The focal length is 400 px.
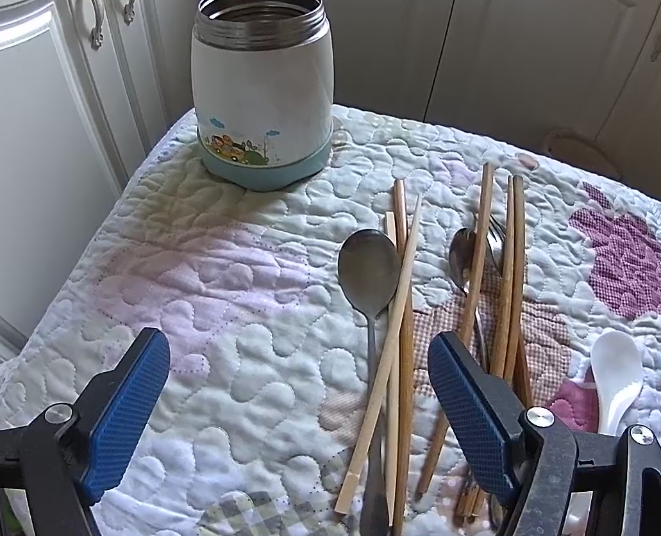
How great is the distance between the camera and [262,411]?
0.656 ft

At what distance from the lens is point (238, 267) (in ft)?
0.799

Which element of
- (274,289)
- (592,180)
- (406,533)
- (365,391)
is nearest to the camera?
(406,533)

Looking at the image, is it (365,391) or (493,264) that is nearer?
(365,391)

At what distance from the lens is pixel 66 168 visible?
386 millimetres

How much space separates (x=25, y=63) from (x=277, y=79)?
11.35 inches

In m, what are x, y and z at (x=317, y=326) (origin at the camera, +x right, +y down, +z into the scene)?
(-0.008, 0.034, 0.230)

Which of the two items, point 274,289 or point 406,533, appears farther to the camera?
point 274,289

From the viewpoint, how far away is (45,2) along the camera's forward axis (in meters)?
0.254

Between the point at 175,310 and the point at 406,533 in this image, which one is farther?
the point at 175,310

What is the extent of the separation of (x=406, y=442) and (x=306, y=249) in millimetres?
136

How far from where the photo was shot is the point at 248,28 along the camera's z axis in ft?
0.618

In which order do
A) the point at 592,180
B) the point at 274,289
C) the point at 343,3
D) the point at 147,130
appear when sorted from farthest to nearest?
the point at 343,3, the point at 147,130, the point at 592,180, the point at 274,289

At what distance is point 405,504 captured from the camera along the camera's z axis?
7.04 inches

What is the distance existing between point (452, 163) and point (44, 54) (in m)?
0.419

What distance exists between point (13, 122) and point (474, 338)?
1.459 ft

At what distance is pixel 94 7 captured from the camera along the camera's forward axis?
31.3 centimetres

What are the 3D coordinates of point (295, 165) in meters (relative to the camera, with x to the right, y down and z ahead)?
(-0.024, -0.073, 0.275)

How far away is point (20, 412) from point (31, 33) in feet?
1.149

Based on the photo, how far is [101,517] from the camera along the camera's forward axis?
0.503 feet

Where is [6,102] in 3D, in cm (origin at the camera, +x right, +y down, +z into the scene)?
(-31.0, -15.5, 26.0)

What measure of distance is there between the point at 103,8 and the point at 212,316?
15.22 inches

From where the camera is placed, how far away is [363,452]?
188mm
